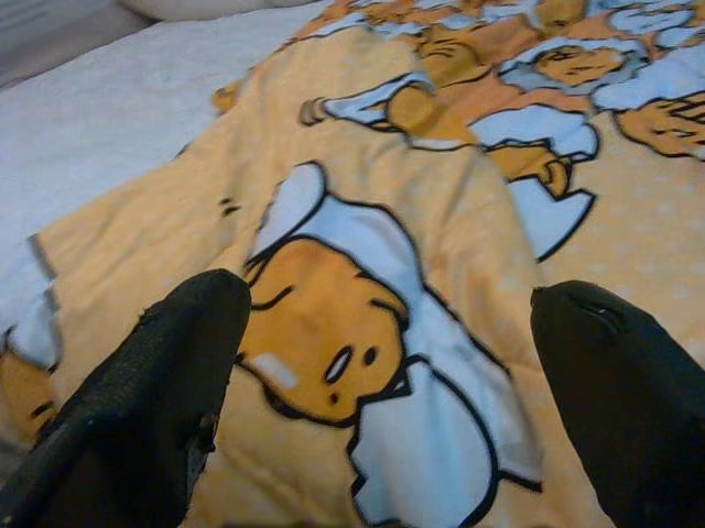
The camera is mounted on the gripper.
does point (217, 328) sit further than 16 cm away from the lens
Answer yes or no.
No.
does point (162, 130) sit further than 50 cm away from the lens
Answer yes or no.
Yes.
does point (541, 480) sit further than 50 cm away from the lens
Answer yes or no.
No.
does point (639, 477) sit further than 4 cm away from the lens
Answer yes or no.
Yes.
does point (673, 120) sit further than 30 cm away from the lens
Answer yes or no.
Yes.
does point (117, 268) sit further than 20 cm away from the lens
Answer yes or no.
Yes.
